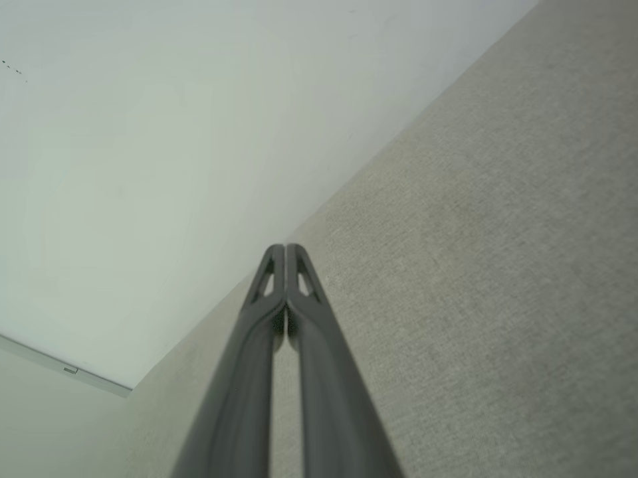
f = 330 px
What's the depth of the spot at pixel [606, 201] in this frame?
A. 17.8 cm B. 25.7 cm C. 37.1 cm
A.
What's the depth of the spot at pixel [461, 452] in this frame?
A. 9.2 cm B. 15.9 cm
B.
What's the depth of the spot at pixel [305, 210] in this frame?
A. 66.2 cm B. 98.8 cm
A.
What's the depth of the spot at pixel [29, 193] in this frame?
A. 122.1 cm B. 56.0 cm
B.
